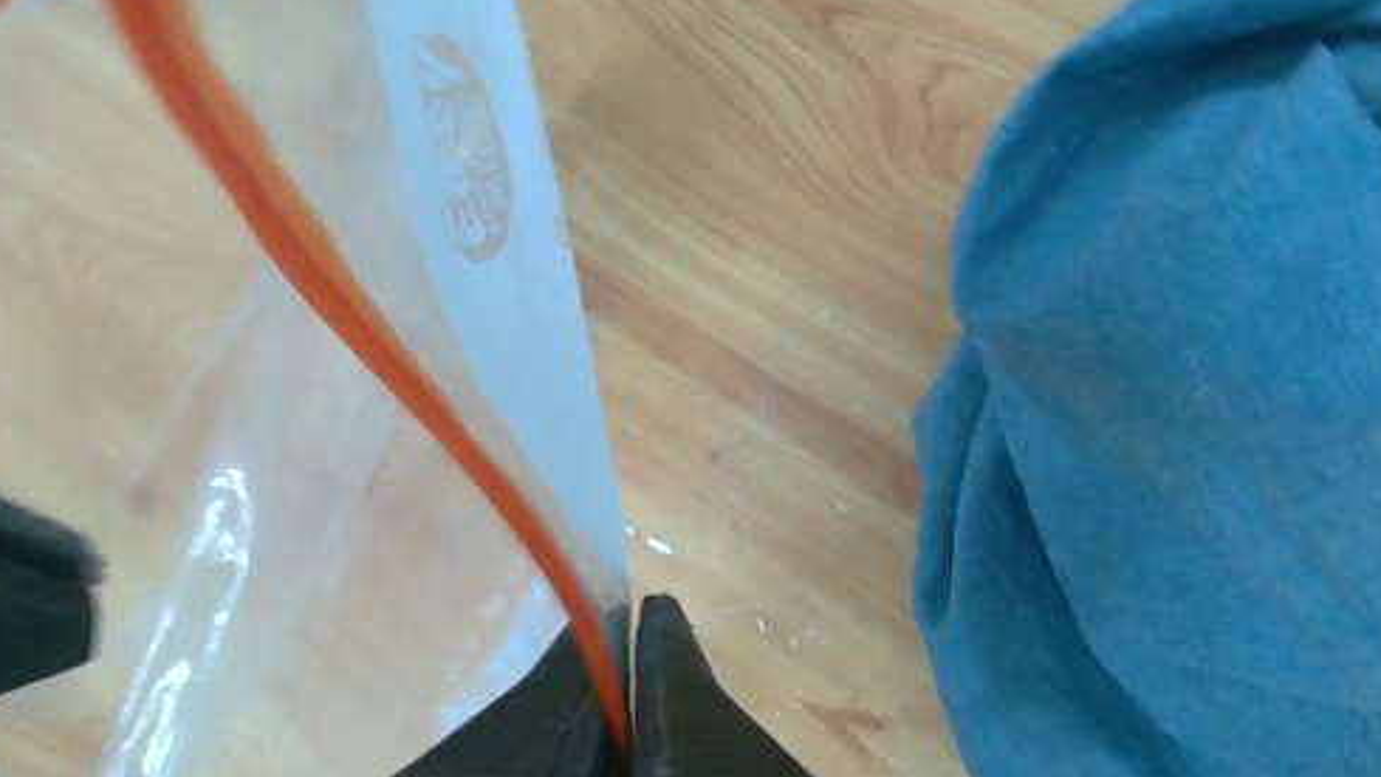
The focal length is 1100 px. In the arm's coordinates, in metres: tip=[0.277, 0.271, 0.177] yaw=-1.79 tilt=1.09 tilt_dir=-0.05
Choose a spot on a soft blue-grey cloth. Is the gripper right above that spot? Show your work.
Soft blue-grey cloth: at (1258, 422)
Where the gripper would land: (835, 659)
Offset right in the image: about 0.087 m
Offset up in the image: about 0.032 m
Image right, in the arm's axes = (cos(yaw), sin(yaw)) = (cos(-1.79), sin(-1.79)) = (-0.217, -0.976)
Image up, in the arm's axes = (-sin(yaw), cos(yaw)) = (0.976, -0.217)
Move = offset right * image right + offset up * image up = 0.087 * (-0.217, -0.976) + 0.032 * (0.976, -0.217) = (0.012, -0.092) m
New position = tip + move = (0.277, 0.271) + (0.012, -0.092) = (0.289, 0.179) m
Distance to move = sqrt(0.012^2 + (-0.092)^2) = 0.093 m
Lined up (within 0.02 m)? 0.093 >= 0.02, so no
